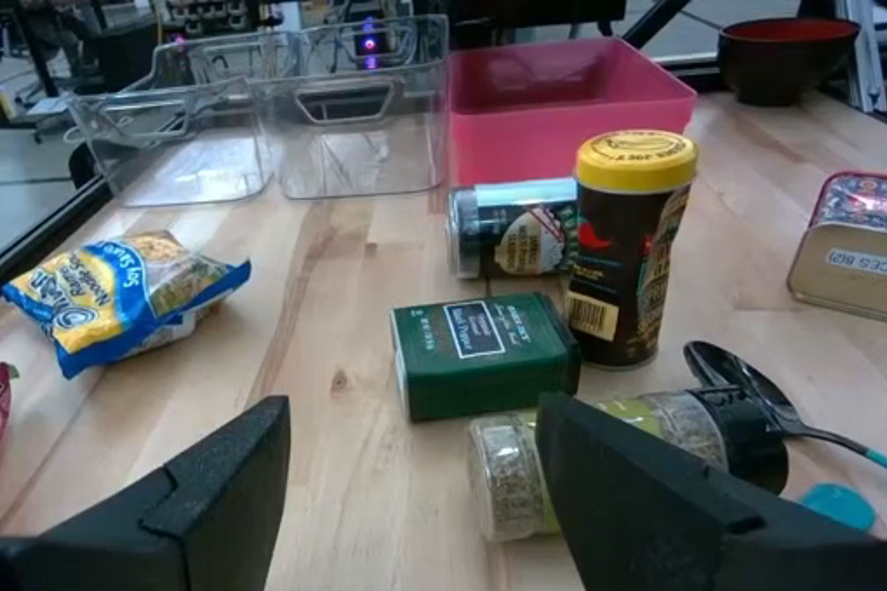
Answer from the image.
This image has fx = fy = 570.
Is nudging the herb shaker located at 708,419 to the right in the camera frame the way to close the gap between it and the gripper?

no

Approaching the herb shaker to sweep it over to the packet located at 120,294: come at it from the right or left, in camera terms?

right

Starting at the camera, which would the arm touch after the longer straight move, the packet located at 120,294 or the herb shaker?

the packet

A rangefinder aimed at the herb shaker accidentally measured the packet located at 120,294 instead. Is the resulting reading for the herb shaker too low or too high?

too high

